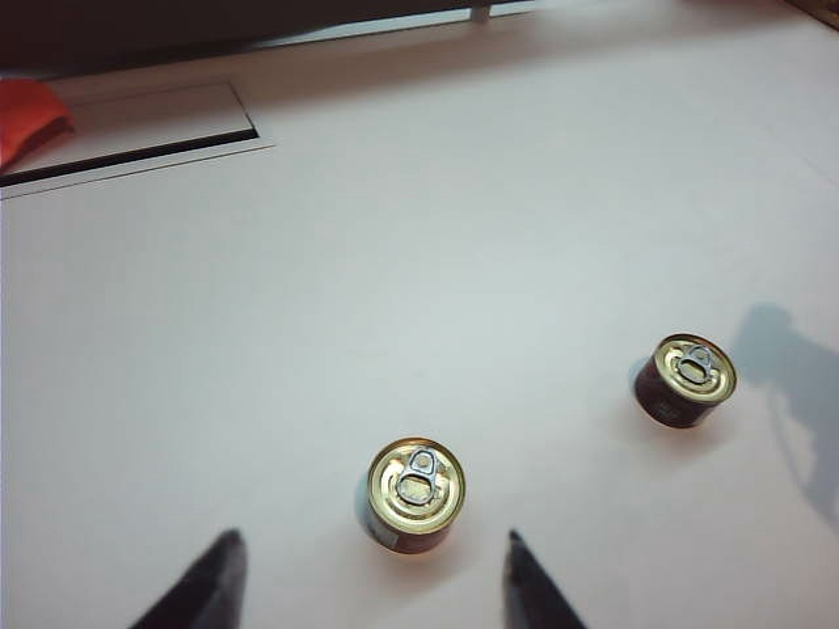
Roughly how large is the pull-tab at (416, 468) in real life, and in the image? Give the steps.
Physical span: about 3.1 cm
Edge pixels: (413, 503), (419, 449)
Apparent span = sqrt((419 - 413)^2 + (503 - 449)^2) = 54 px
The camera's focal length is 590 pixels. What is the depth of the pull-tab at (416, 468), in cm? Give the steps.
Depth = focal length * physical span / apparent span = 590 * 3.1 / 54 = 33.9 cm
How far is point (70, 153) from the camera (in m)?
0.508
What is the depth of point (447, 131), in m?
0.598
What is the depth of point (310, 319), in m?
0.435
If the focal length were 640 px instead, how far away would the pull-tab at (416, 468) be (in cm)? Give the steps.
Depth = focal length * physical span / apparent span = 640 * 3.1 / 54 = 36.7 cm
